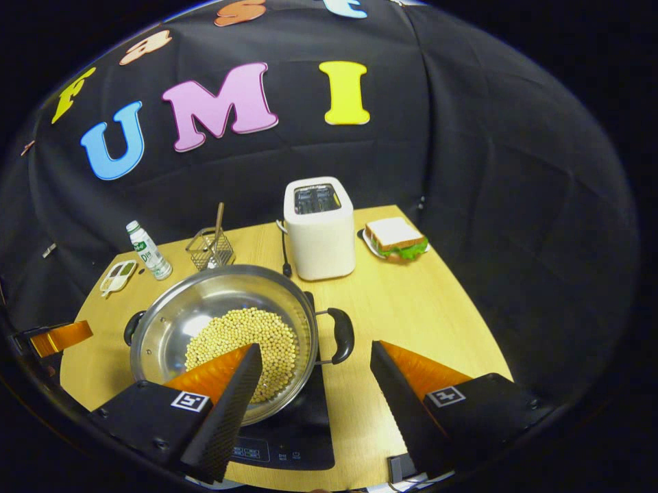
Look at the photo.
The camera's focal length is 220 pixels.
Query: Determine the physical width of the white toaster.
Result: ~4.5 inches
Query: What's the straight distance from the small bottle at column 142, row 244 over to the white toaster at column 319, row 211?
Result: ~18.9 inches
